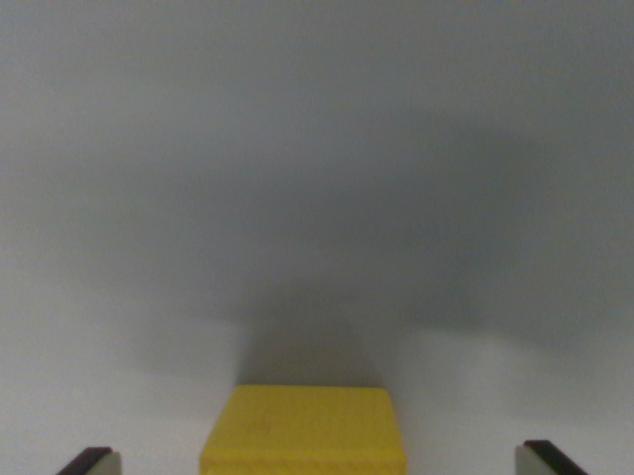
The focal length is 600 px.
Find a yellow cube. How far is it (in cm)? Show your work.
Location: (273, 429)
Edge pixels: (213, 429), (397, 429)
Size in pixels = 397 - 213 = 184 px
True size: about 4.2 cm
Depth = focal length * true size / size in pixels = 600 * 4.2 / 184 = 13.7 cm
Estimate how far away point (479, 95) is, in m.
0.159
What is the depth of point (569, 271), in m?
0.163
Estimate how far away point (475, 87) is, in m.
0.159
